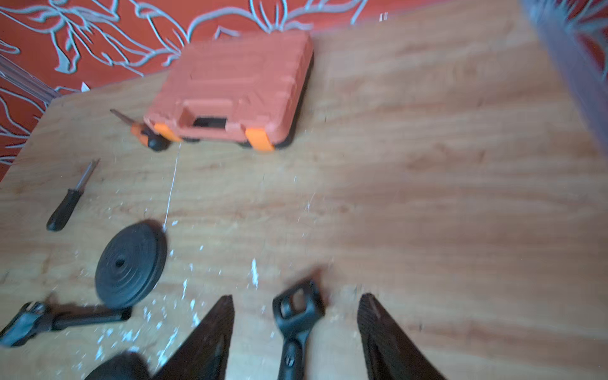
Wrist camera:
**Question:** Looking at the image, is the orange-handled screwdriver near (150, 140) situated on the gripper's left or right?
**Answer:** left

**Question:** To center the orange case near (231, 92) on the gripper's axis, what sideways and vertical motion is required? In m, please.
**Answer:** left 0.10 meters and up 0.06 meters

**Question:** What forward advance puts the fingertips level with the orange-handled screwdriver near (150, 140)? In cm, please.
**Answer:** 31 centimeters

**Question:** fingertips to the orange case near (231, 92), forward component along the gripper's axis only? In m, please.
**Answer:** 0.29 meters

